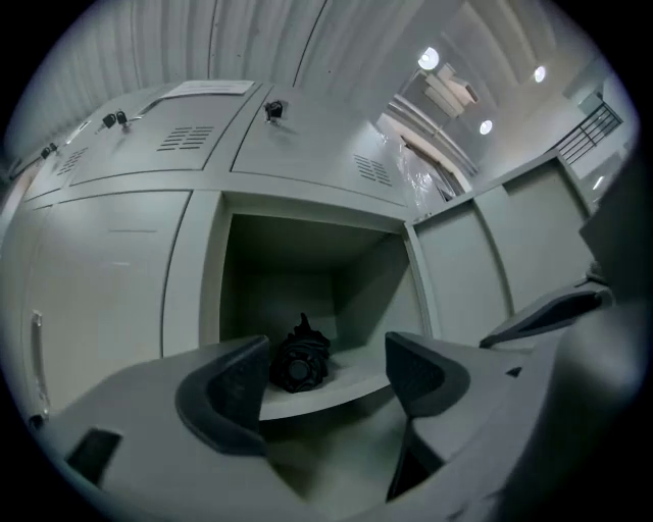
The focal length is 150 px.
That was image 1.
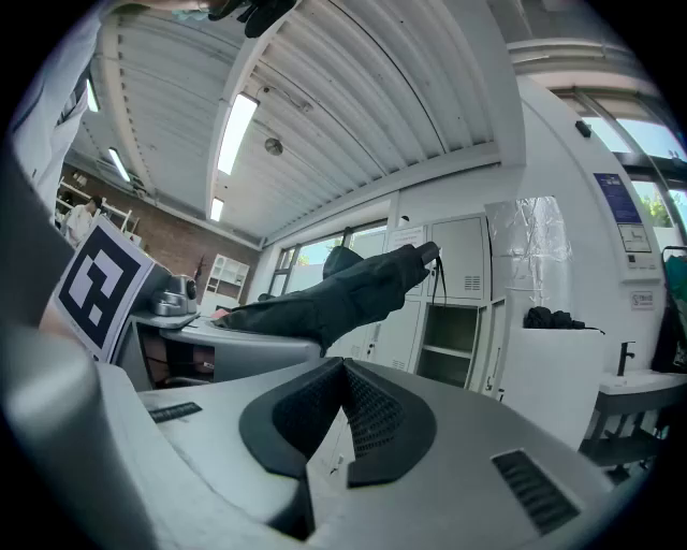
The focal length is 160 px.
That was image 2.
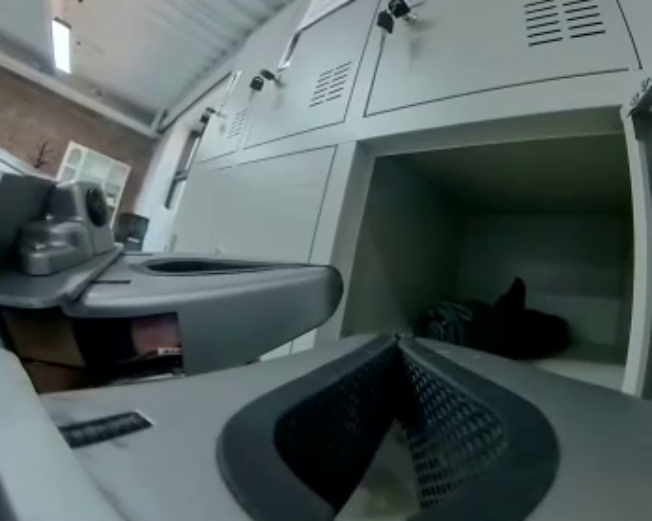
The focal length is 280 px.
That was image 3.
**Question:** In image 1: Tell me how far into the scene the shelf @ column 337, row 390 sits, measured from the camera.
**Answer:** 151 millimeters

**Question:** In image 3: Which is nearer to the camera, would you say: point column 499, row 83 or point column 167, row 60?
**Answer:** point column 499, row 83

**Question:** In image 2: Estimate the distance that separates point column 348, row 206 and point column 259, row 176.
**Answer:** 1531 millimeters

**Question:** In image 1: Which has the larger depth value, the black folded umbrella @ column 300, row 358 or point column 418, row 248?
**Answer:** point column 418, row 248

